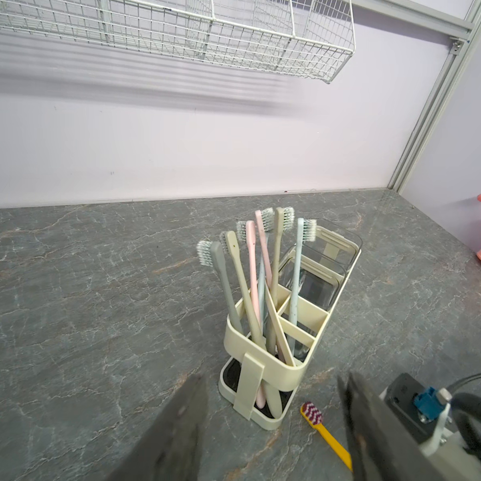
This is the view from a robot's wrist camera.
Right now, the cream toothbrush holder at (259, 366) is 0.15 metres from the gripper tips.
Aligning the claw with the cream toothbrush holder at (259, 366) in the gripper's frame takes 0.01 metres left and 0.11 metres down.
